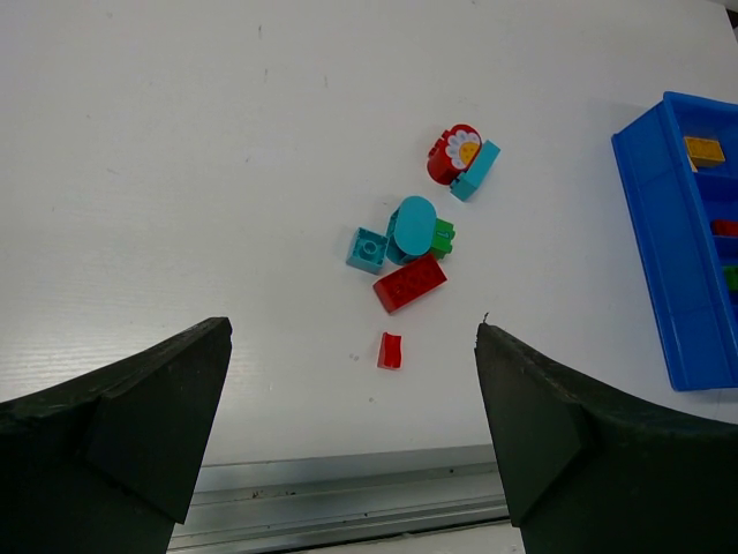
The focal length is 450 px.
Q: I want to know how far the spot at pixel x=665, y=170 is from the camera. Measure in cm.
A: 52.0 centimetres
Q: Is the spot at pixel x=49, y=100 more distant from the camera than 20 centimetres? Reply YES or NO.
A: YES
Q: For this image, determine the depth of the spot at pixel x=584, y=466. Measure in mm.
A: 74 millimetres
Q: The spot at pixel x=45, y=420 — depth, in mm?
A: 66 millimetres
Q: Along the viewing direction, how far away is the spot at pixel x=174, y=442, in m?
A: 0.108 metres
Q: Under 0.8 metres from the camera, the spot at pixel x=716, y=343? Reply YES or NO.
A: YES
